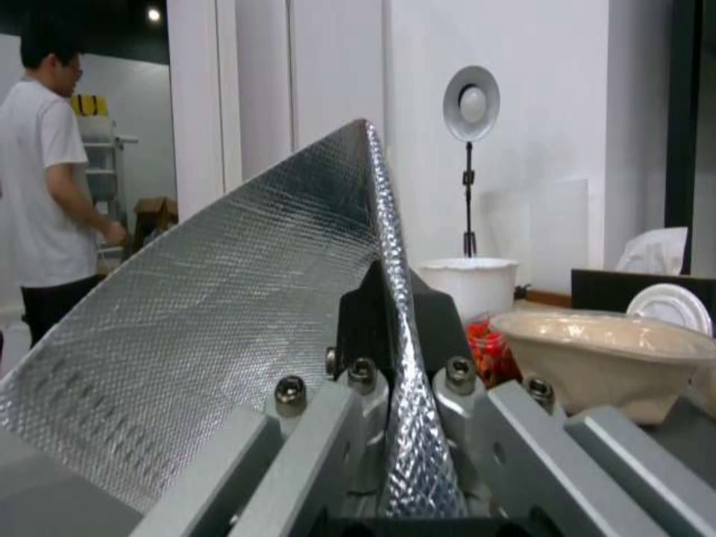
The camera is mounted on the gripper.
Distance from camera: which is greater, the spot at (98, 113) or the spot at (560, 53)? spot at (98, 113)
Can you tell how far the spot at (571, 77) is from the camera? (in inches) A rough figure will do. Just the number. 34
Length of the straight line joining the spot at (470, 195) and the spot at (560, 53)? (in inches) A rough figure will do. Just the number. 15
